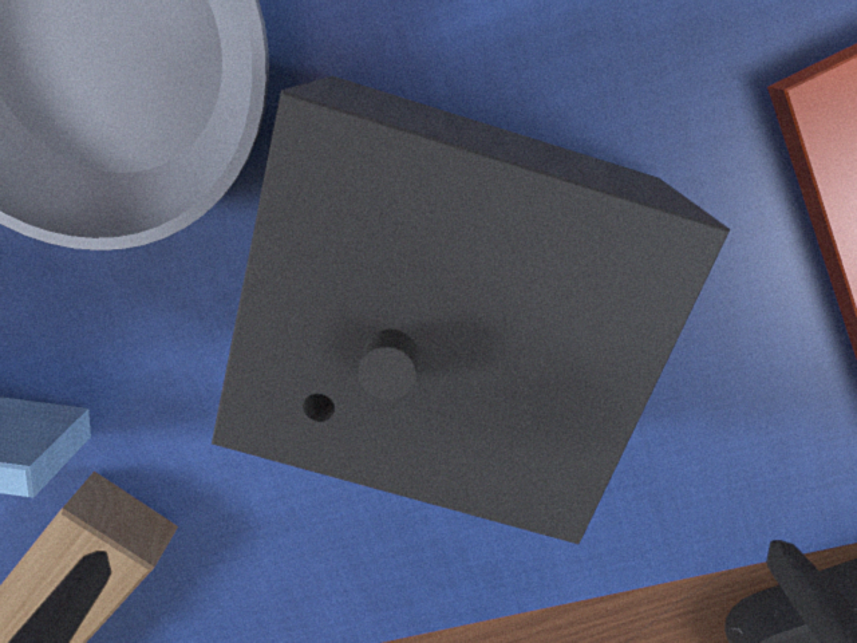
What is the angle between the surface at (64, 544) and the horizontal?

Around 0°.

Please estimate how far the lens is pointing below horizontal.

Around 67°.

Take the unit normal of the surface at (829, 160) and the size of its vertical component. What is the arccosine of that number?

Around 0°.

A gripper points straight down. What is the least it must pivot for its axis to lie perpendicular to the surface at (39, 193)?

Around 51°.

